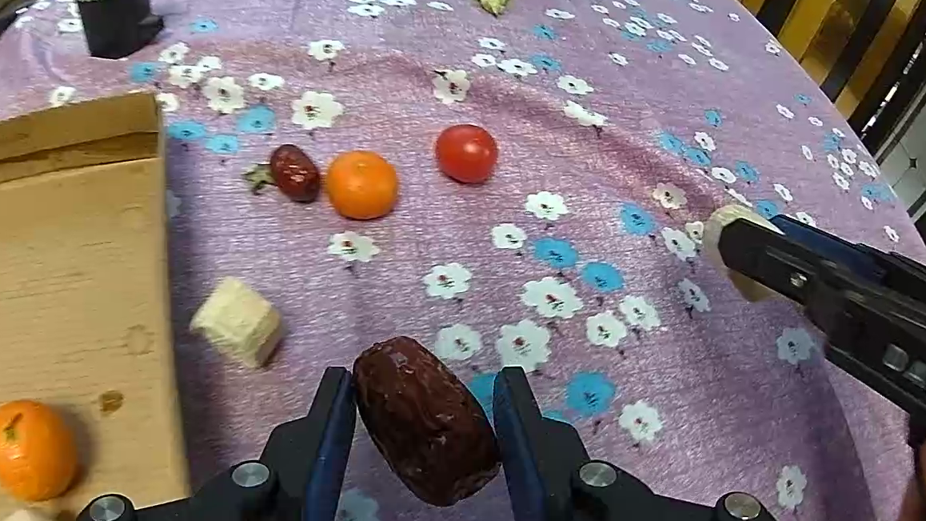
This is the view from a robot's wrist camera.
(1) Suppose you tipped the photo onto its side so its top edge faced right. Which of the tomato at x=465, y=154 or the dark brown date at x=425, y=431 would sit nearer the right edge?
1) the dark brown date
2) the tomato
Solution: 2)
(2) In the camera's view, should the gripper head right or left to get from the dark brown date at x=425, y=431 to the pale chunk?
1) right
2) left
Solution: 2)
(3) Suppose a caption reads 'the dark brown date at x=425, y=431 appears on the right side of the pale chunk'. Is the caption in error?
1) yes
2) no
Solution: 2)
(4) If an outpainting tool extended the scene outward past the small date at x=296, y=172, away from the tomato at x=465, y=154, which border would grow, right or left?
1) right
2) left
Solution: 2)
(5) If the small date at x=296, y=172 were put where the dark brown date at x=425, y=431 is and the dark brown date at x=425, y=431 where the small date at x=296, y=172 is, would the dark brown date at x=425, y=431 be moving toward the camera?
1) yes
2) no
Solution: 2)
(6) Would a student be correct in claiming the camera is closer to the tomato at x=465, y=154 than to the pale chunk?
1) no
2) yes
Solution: 1)
